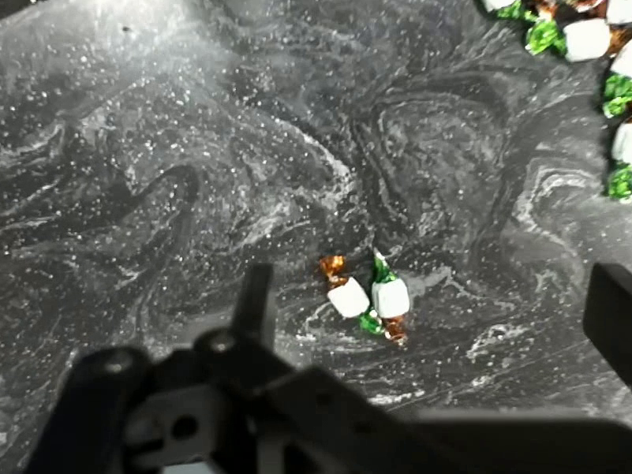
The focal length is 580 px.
How far back from the lens is the point at 611,235? Round it.
35 centimeters

From the camera, how far is the paired wrapped candies at 391,298? Round it.
34 centimeters

how far is it the paired wrapped candies at 391,298 to the point at 611,235
Round it.
14 centimeters

Please compute the straight-line distance between the point at 558,121 and the point at 574,53. Round it.
4 centimeters

Tell me how far into the scene the point at 566,26 sits, measured from the camera. Round it.
31 centimeters

Say the depth of the point at 599,231. Round it.
35 centimeters

